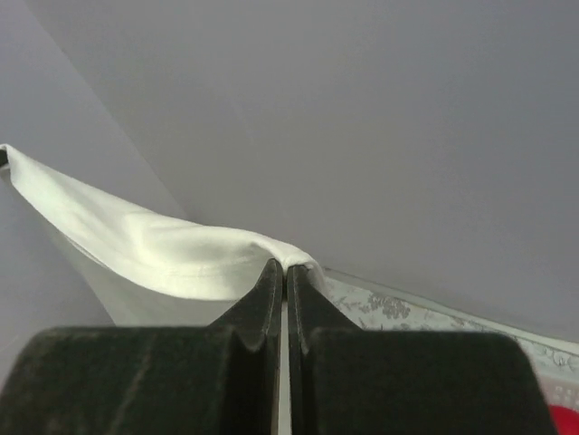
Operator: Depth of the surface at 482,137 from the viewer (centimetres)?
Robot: 38.5
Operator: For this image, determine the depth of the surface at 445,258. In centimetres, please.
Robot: 55.0
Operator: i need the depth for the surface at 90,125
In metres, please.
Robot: 0.758
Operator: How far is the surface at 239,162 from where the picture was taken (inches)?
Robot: 26.5
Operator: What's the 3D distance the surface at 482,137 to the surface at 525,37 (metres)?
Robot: 0.106
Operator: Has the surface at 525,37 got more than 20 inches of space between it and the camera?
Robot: No
